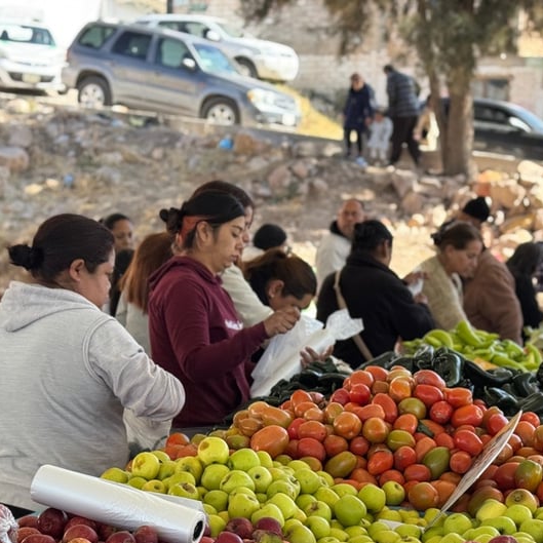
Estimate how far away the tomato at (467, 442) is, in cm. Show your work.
Edge pixels: (454, 435), (483, 448)
Physical span ≈ 11.4 cm
Span in pixels = √((483 − 454)² + (448 − 435)²) = 32 px
Focal length ≈ 1170 px
Distance from the camera = focal length × physical span ÷ span in pixels = 1170 × 11.4 ÷ 32 = 416.8 cm
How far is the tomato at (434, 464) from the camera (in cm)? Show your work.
Edge pixels: (436, 446), (436, 479)
Physical span ≈ 11.3 cm
Span in pixels = 479 − 446 = 33 px
Distance from the camera = focal length × physical span ÷ span in pixels = 1170 × 11.3 ÷ 33 = 400.6 cm
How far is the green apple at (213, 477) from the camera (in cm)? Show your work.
Edge pixels: (202, 474), (229, 473)
Physical span ≈ 8.4 cm
Span in pixels = √((229 − 202)² + (474 − 473)²) = 27 px
Distance from the camera = focal length × physical span ÷ span in pixels = 1170 × 8.4 ÷ 27 = 364.0 cm
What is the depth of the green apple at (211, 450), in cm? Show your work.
Edge pixels: (196, 451), (229, 451)
Physical span ≈ 10.4 cm
Span in pixels = 229 − 196 = 33 px
Distance from the camera = focal length × physical span ÷ span in pixels = 1170 × 10.4 ÷ 33 = 368.7 cm
